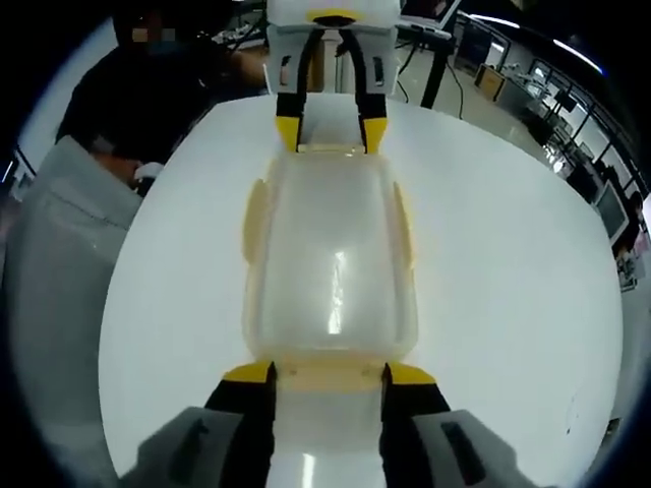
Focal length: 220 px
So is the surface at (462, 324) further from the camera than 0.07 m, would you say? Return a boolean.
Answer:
True
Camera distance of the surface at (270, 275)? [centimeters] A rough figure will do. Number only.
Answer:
13
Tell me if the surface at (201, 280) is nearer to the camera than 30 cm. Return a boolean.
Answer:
True
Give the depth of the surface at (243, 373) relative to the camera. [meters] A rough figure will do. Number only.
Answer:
0.09
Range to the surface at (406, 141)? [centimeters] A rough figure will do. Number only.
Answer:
21
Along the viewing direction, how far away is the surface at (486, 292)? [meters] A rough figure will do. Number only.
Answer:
0.14
